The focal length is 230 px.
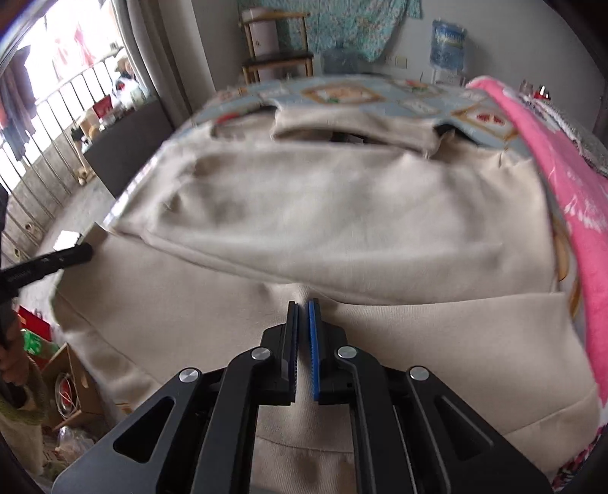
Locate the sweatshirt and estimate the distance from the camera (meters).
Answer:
(323, 212), 0.180 meters

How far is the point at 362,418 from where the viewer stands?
0.049 m

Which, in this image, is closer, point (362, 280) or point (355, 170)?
point (362, 280)

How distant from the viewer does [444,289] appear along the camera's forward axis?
121 millimetres

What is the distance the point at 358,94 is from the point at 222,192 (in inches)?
13.42

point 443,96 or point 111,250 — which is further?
point 443,96

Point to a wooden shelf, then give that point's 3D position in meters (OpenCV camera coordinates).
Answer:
(279, 58), at (-0.124, -1.071, 0.972)

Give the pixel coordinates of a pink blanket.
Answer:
(562,197)

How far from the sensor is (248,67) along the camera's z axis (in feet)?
3.213

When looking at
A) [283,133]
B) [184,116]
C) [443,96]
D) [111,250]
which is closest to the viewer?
[111,250]

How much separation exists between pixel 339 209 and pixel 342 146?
8.4 cm

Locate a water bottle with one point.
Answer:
[448, 45]

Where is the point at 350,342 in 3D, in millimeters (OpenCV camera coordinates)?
(26, 49, 117)

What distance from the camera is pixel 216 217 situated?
19.3cm

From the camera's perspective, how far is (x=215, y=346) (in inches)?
4.92

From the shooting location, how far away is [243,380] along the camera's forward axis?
0.206 feet

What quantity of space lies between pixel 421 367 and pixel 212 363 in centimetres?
11.1

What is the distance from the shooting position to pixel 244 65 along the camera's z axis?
38.23 inches

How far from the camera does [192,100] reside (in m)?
1.348

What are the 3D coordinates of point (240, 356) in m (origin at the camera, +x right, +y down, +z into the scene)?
(-0.021, 0.037, 0.075)

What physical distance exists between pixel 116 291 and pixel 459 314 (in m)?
0.258
